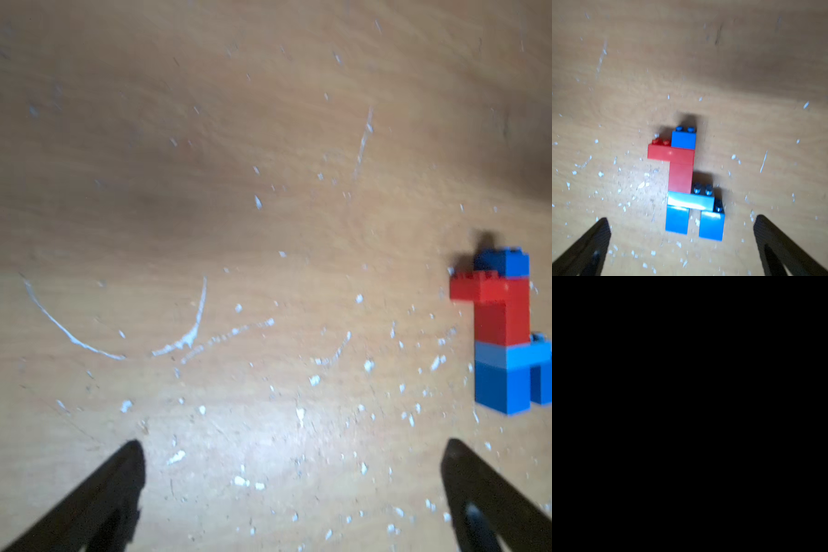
<question>aim check on the giraffe @ <684, 182>, tolerance 2 centimetres
a: Yes b: No</question>
<answer>b</answer>
<question>Ignoring left-right and up-down, how far ahead of the fingers along the gripper's axis is the giraffe @ <684, 182>?
a: 21.7 centimetres b: 14.1 centimetres c: 9.2 centimetres</question>
<answer>c</answer>
